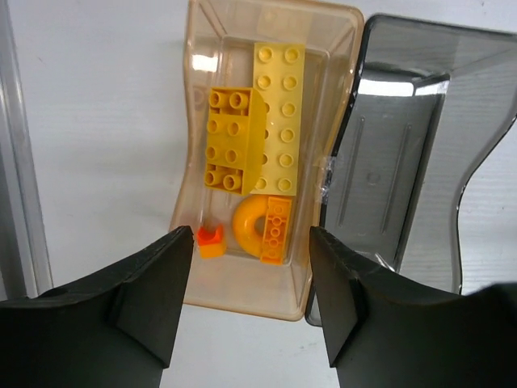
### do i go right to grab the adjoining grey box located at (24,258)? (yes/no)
no

